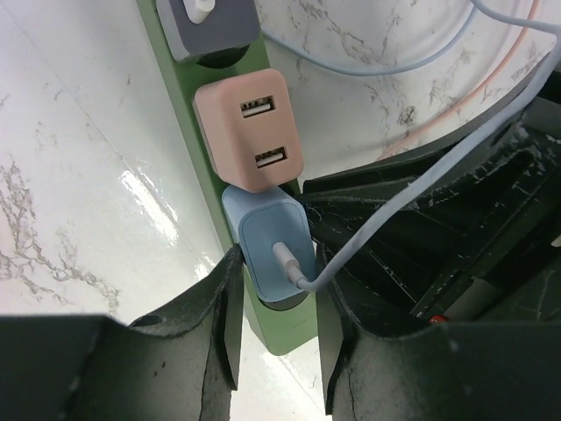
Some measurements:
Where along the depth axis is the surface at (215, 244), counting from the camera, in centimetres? roughly 21.8 centimetres
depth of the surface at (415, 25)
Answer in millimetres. roughly 200 millimetres
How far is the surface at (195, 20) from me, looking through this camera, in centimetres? roughly 11.6 centimetres
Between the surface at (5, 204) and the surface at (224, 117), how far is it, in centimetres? roughly 15.5 centimetres
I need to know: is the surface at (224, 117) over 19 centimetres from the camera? no
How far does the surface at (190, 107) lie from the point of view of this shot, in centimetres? roughly 14.8 centimetres
